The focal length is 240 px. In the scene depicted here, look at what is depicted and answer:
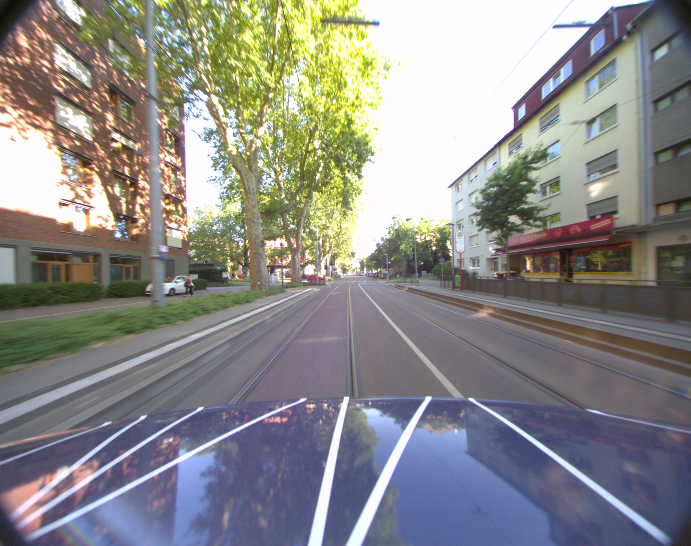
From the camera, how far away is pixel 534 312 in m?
7.71

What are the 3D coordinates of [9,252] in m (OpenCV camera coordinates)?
(-16.51, -1.15, 11.87)

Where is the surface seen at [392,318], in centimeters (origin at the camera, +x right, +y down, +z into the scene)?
(164, 154, 882)

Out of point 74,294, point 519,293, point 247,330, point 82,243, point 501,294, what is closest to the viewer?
point 247,330

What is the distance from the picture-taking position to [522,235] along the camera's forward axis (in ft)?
71.2

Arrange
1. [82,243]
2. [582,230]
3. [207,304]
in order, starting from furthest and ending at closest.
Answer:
1. [582,230]
2. [82,243]
3. [207,304]

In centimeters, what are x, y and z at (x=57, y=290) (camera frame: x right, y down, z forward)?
(-1488, 77, 1247)

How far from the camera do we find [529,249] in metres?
20.4

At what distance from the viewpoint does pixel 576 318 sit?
6776 millimetres

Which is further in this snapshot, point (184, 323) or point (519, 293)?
point (519, 293)

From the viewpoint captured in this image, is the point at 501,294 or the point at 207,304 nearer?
the point at 207,304

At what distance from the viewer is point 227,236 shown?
64324 millimetres

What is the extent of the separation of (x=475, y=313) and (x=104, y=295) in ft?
65.2

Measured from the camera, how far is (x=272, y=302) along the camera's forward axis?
11744 mm

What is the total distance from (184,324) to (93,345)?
86.4 inches

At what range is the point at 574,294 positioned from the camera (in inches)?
305

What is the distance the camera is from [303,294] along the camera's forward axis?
15322 millimetres

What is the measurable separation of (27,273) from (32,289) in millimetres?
2222

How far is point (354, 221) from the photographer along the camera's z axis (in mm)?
49966

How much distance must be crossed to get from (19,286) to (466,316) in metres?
21.0

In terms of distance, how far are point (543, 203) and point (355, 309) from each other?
65.8ft

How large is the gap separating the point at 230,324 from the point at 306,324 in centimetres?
235

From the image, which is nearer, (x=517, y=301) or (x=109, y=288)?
(x=517, y=301)
